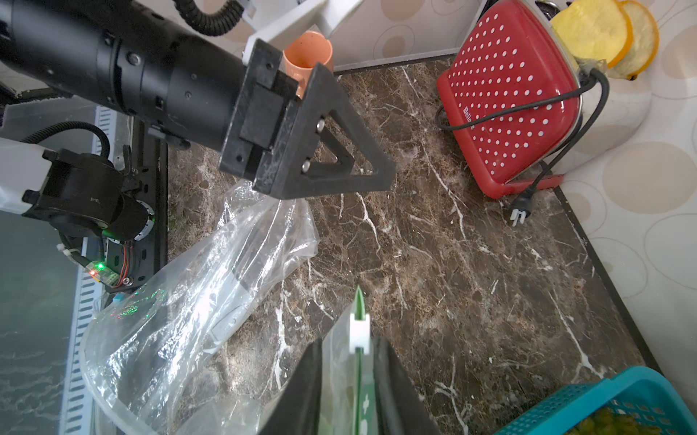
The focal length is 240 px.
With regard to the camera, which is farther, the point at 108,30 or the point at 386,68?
the point at 386,68

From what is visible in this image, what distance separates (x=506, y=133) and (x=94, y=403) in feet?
2.28

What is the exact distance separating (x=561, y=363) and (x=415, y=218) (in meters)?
0.30

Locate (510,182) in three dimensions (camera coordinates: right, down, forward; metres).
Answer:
(0.288, -0.056, 0.429)

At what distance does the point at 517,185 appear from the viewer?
43.0 cm

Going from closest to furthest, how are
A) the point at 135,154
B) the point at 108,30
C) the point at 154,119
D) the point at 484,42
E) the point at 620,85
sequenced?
the point at 108,30, the point at 154,119, the point at 620,85, the point at 484,42, the point at 135,154

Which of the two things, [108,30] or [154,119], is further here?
[154,119]

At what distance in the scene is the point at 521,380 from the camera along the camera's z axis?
36.4 centimetres

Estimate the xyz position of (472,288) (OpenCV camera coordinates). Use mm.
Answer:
(208, 111, 404)

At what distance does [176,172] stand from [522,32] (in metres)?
0.59

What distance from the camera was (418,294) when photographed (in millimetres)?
396

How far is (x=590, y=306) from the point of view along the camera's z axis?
404 millimetres

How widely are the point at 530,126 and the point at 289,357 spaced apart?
469 mm

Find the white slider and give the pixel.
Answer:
(358, 331)

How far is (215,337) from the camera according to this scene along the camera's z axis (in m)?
0.33

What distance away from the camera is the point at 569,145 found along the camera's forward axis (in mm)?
334

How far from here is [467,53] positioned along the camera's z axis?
441mm

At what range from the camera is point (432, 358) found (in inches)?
14.44
